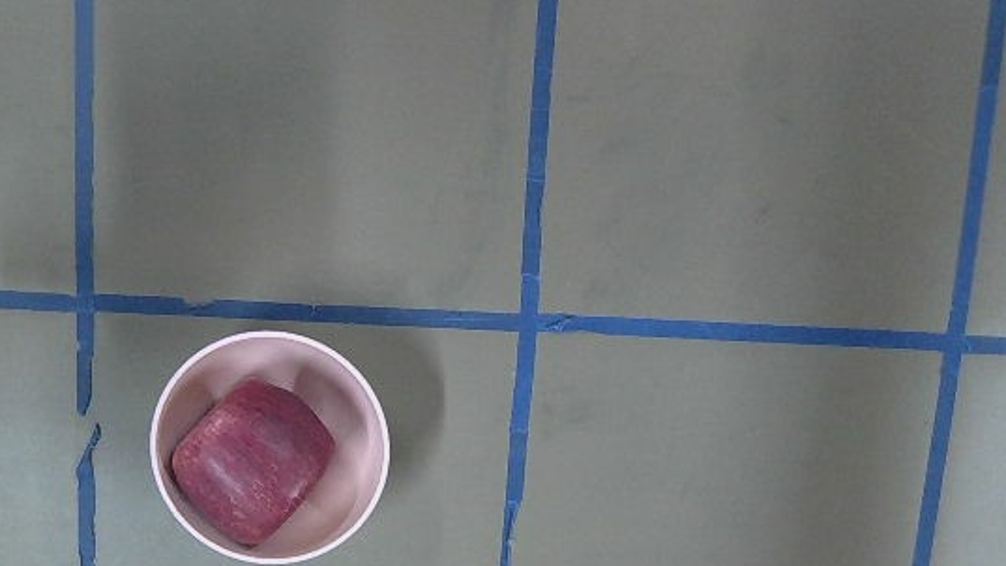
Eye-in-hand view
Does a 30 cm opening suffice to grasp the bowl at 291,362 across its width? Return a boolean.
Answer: True
